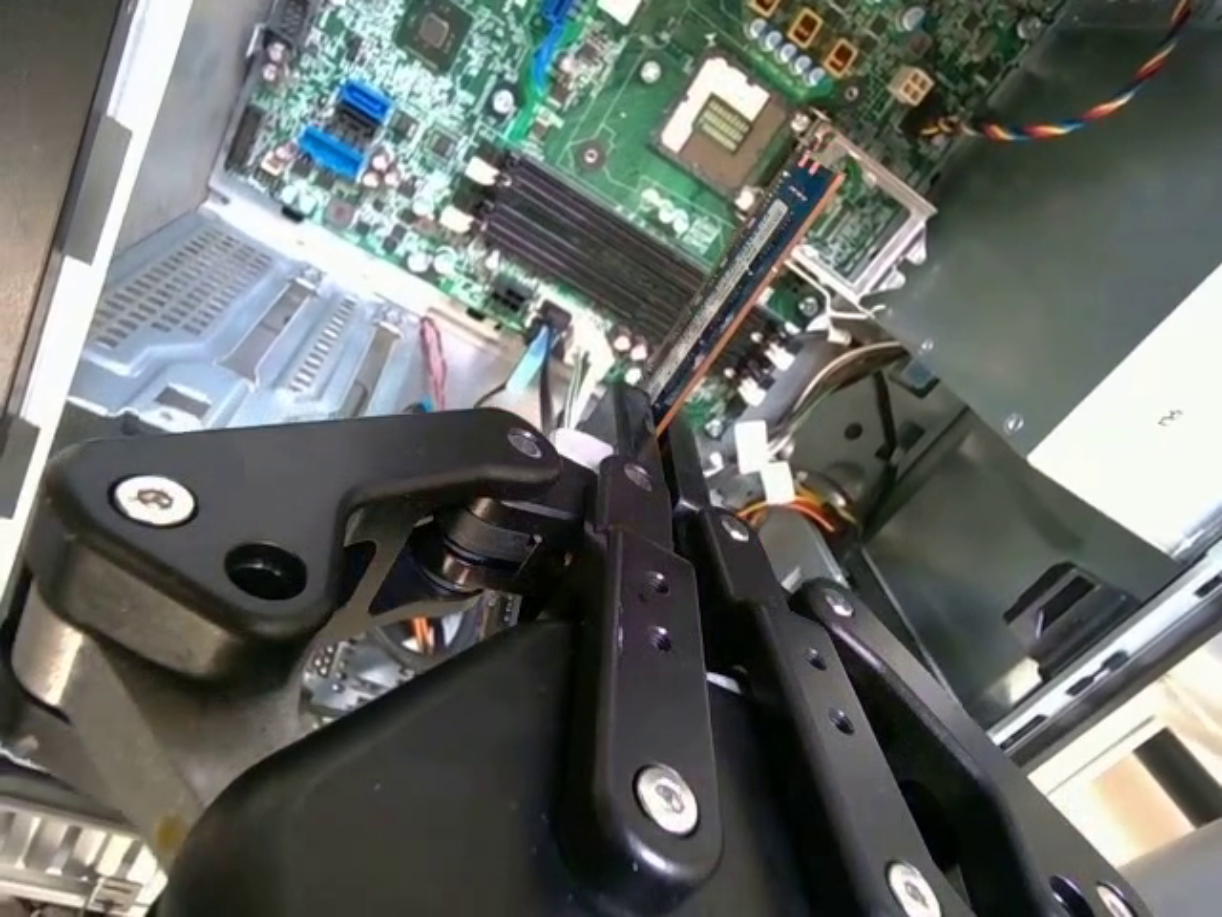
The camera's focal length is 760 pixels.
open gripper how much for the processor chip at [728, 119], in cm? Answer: 4.1 cm
